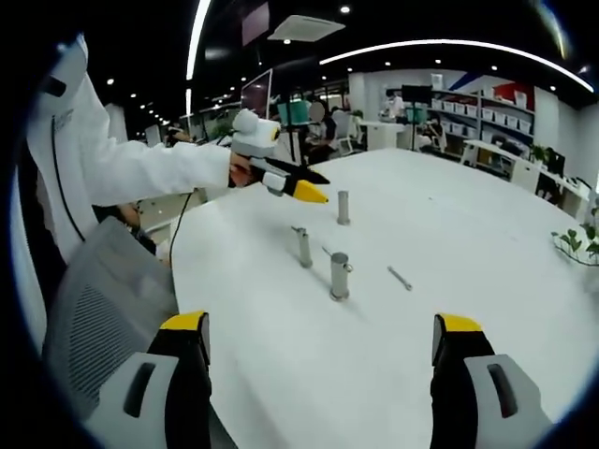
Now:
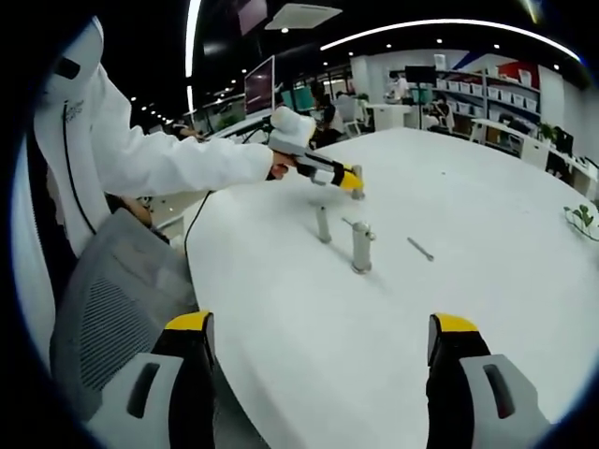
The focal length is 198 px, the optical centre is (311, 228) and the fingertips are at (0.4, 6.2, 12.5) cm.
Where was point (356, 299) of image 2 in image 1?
[332, 326]
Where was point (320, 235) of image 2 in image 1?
[301, 258]
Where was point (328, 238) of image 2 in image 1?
[308, 263]
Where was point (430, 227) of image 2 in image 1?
[411, 255]
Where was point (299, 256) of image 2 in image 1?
[279, 279]
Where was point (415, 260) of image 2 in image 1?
[394, 289]
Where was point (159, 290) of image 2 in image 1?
[144, 299]
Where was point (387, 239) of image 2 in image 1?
[368, 268]
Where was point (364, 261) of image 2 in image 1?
[342, 288]
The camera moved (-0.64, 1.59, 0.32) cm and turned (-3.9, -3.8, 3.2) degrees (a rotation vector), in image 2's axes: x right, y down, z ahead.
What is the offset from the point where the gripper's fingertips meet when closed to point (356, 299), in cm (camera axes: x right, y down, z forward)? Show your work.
Match in image 1: (332, 326)
Lens distortion: too large to triangulate
Depth ~ 20.4 cm
Right of the camera ~ 4.9 cm
Down from the camera ~ 7.8 cm
From the fingertips = (right, down, depth) - fingertips = (4.9, 7.8, 20.4) - (0.4, 6.2, 12.5) = (4.5, 1.6, 7.9) cm
Is that point where the fingertips would close? no
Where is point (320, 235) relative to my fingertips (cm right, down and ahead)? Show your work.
Match in image 1: (301, 258)
Lens distortion: small
With the camera's turn undone = (301, 258) rotated by (3.9, 3.8, -3.2) degrees = (315, 244)
Disparity in y = 244 - 235 = 9 px, too small to triangulate
Depth ~ 28.7 cm
Right of the camera = (x - centre x) * depth / focal length = (320 - 311) * 28.7 / 198 = 1.3 cm
Down from the camera = (y - centre y) * depth / focal length = (235 - 228) * 28.7 / 198 = 1.0 cm
From the fingertips = (right, down, depth) - fingertips = (1.3, 1.0, 28.7) - (0.4, 6.2, 12.5) = (0.9, -5.2, 16.2) cm
Is that point where the fingertips would close? no
